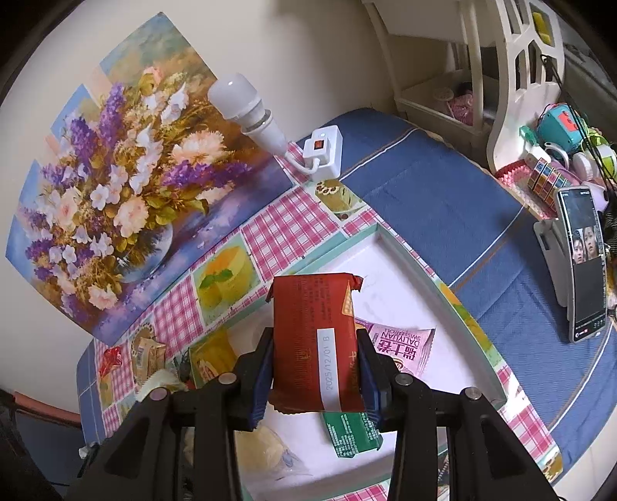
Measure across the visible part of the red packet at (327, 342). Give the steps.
True size ≈ 3.8 cm
Edges: (274, 344), (357, 342)
Apparent size = √((357 − 274)² + (344 − 342)²) = 83 px
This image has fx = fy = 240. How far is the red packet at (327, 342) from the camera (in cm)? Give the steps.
Distance = focal length × true size ÷ apparent size = 240 × 3.8 ÷ 83 = 11.0 cm
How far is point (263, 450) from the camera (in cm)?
18.1
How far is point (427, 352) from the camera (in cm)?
17.8
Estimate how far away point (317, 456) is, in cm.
19.1
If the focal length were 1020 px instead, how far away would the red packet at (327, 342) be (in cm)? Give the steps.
Distance = focal length × true size ÷ apparent size = 1020 × 3.8 ÷ 83 = 46.7 cm
